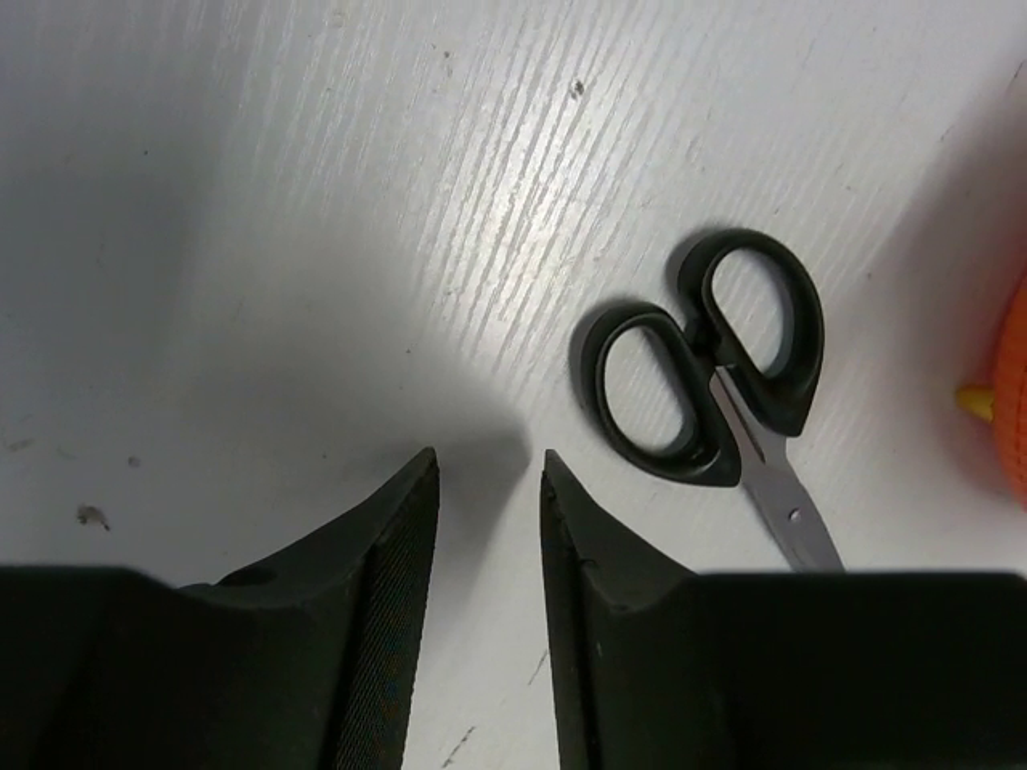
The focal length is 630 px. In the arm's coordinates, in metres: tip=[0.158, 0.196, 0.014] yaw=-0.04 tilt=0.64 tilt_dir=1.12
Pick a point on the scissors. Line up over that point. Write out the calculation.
Scissors: at (746, 409)
Going straight down, the gripper lands at: (481, 455)
Offset right in the picture ≈ 0.072 m
Offset up in the picture ≈ 0.007 m
Picture right, in the arm's axes = (cos(yaw), sin(yaw)) = (cos(-0.04), sin(-0.04)) = (0.999, -0.040)
Picture up, in the arm's axes = (-sin(yaw), cos(yaw)) = (0.040, 0.999)
Move = offset right × picture right + offset up × picture up = 0.072 × (0.999, -0.040) + 0.007 × (0.040, 0.999) = (0.072, 0.004) m
Goal = tip + move = (0.158, 0.196) + (0.072, 0.004) = (0.230, 0.200) m
Length of the move = √(0.072² + 0.004²) = 0.072 m
Lined up before moving (within 0.02 m)? 0.072 ≥ 0.02, so no
